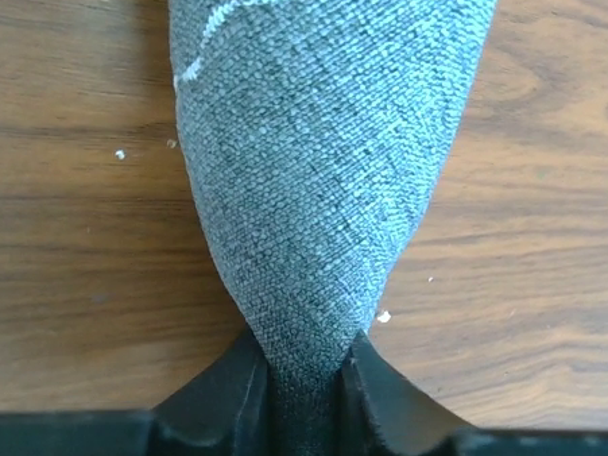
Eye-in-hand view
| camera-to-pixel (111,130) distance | 4.6 inches. |
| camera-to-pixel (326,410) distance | 4.2 inches. |
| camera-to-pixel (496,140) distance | 6.7 inches. |
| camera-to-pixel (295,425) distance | 4.2 inches. |
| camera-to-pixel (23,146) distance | 4.4 inches. |
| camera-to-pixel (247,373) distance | 3.9 inches. |
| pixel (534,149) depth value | 7.0 inches. |
